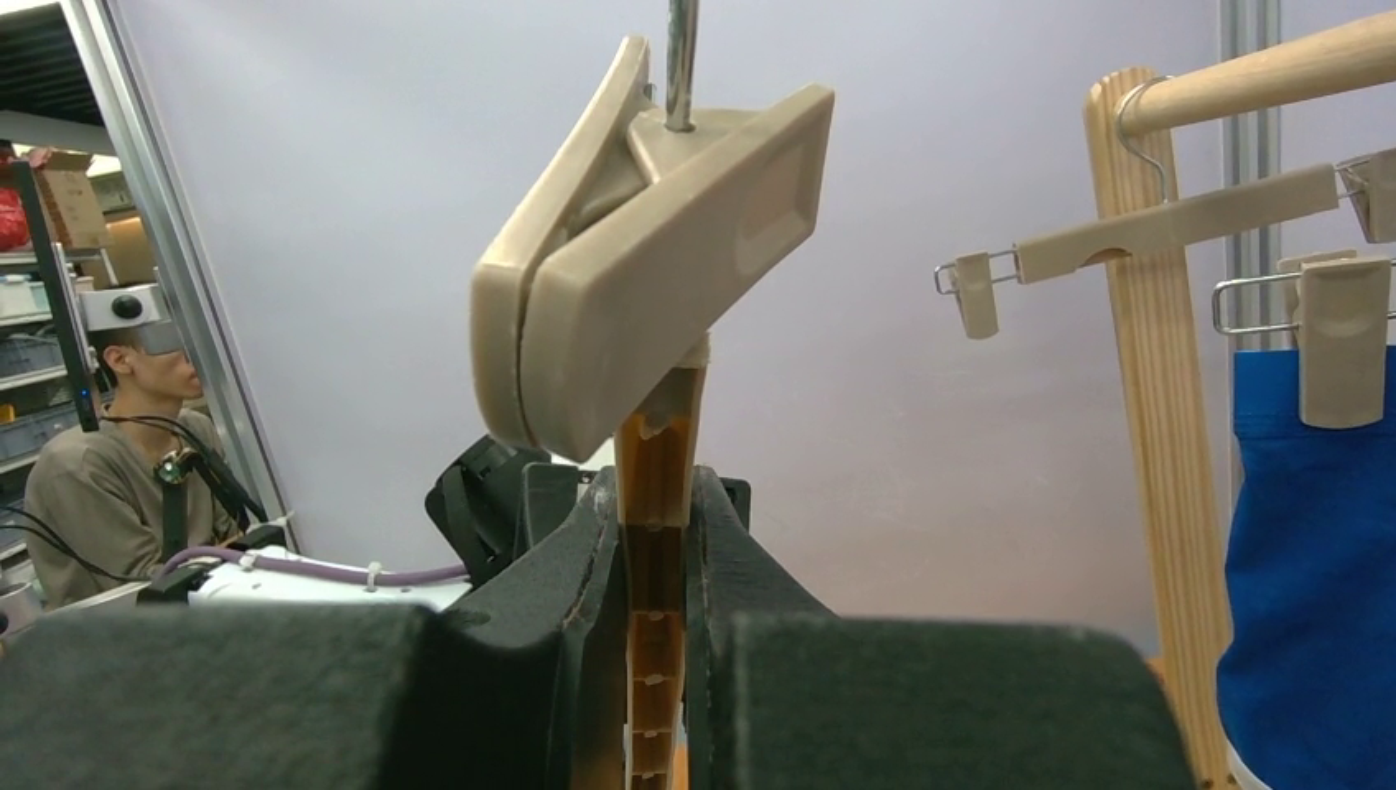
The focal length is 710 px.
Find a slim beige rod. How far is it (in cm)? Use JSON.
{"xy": [1335, 61], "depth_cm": 30.1}
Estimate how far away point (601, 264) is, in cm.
7.3
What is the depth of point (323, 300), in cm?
70.3
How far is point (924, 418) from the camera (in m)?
0.731
